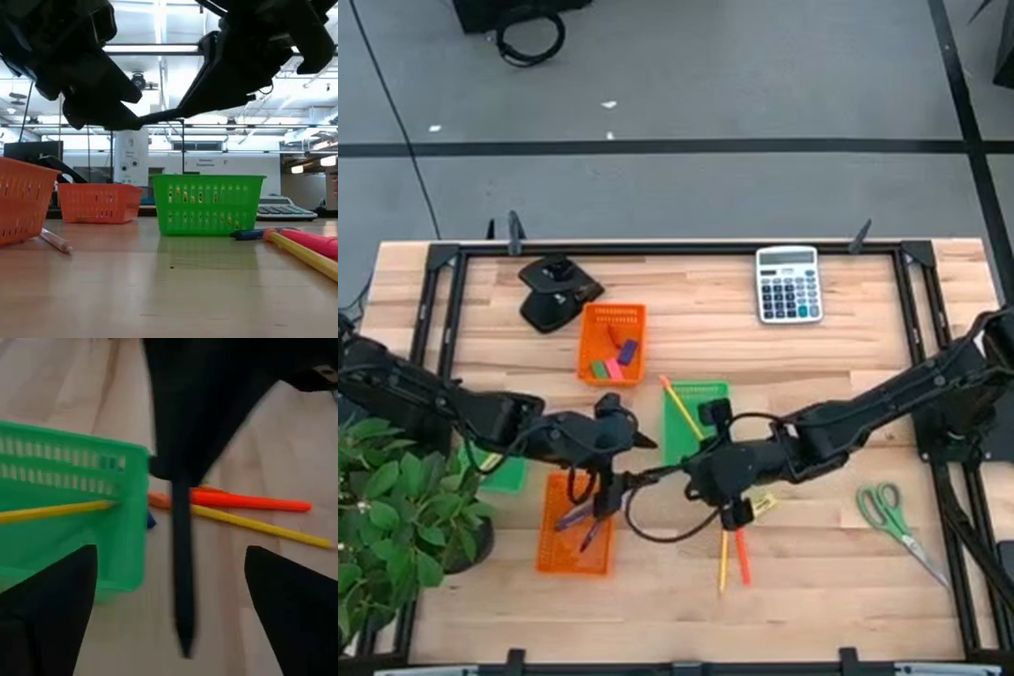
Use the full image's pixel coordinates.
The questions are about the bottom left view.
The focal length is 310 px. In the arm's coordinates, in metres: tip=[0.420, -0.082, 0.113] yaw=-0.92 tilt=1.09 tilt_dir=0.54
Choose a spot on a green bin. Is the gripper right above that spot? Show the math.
Green bin: at (25, 542)
Where the gripper would land: (174, 567)
Offset right in the picture ≈ -0.083 m
Offset up in the picture ≈ 0.073 m
Picture right, in the arm's axes = (cos(yaw), sin(yaw)) = (cos(-0.92), sin(-0.92)) = (0.606, -0.796)
Picture up, in the arm's axes = (-sin(yaw), cos(yaw)) = (0.796, 0.606)
Move = offset right × picture right + offset up × picture up = -0.083 × (0.606, -0.796) + 0.073 × (0.796, 0.606) = (0.008, 0.110) m
New position = tip + move = (0.420, -0.082) + (0.008, 0.110) = (0.428, 0.028) m
Distance to move = √(0.008² + 0.110²) = 0.110 m
Lined up (within 0.02 m)? 0.110 ≥ 0.02, so no
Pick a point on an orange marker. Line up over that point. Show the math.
Orange marker: at (251, 503)
Where the gripper would land: (174, 567)
Offset right in the picture ≈ 0.106 m
Offset up in the picture ≈ 0.136 m
Picture right, in the arm's axes = (cos(yaw), sin(yaw)) = (cos(-0.92), sin(-0.92)) = (0.606, -0.796)
Picture up, in the arm's axes = (-sin(yaw), cos(yaw)) = (0.796, 0.606)
Move = offset right × picture right + offset up × picture up = 0.106 × (0.606, -0.796) + 0.136 × (0.796, 0.606) = (0.172, -0.002) m
New position = tip + move = (0.420, -0.082) + (0.172, -0.002) = (0.592, -0.084) m
Distance to move = √(0.172² + (-0.002)²) = 0.172 m
Lined up before the move (within 0.02 m)? 0.172 ≥ 0.02, so no
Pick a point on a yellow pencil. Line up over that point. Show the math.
Yellow pencil: at (270, 529)
Where the gripper would land: (174, 567)
Offset right in the picture ≈ 0.121 m
Offset up in the picture ≈ 0.109 m
Picture right, in the arm's axes = (cos(yaw), sin(yaw)) = (cos(-0.92), sin(-0.92)) = (0.606, -0.796)
Picture up, in the arm's axes = (-sin(yaw), cos(yaw)) = (0.796, 0.606)
Move = offset right × picture right + offset up × picture up = 0.121 × (0.606, -0.796) + 0.109 × (0.796, 0.606) = (0.160, -0.030) m
New position = tip + move = (0.420, -0.082) + (0.160, -0.030) = (0.580, -0.112) m
Distance to move = √(0.160² + (-0.030)²) = 0.163 m
Lined up before the move (within 0.02 m)? 0.163 ≥ 0.02, so no
